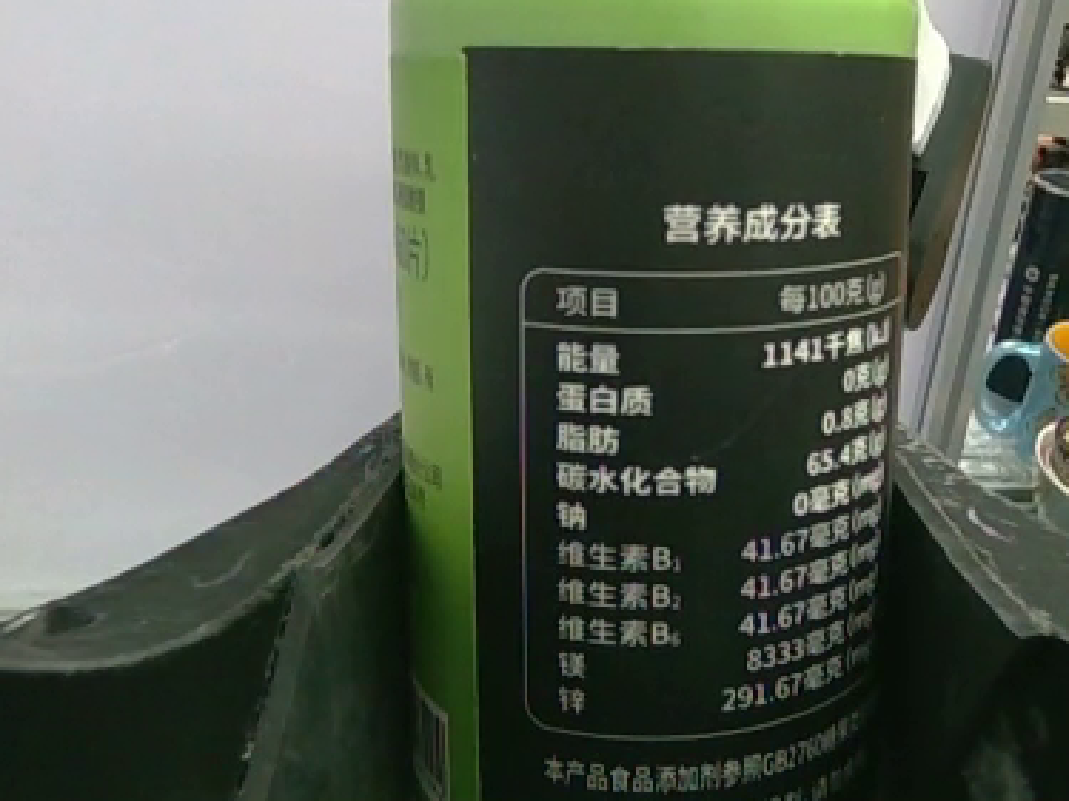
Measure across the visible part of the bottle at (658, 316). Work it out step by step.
Actual size ~ 4.5 cm
Opposite edges: (397, 316), (899, 316)
Size in the image = 899 - 397 = 502 px
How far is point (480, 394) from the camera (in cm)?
9.3
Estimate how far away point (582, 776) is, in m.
0.096
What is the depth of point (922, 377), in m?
0.791
